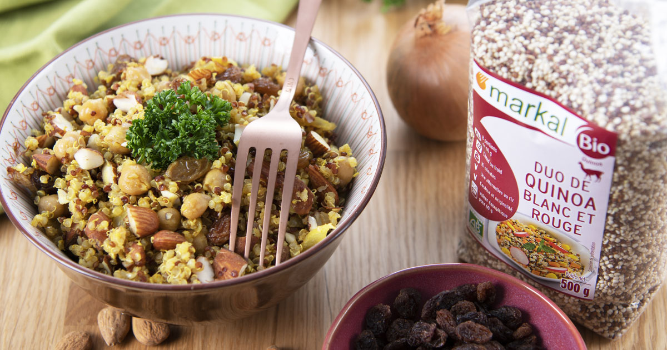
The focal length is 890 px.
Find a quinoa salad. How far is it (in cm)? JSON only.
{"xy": [175, 170], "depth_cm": 35.9}
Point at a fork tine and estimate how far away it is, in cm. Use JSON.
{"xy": [269, 202], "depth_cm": 35.1}
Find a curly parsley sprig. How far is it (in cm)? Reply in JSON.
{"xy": [177, 126], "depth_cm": 35.8}
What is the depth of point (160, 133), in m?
0.358
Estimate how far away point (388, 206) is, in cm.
43.9
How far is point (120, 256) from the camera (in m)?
0.344
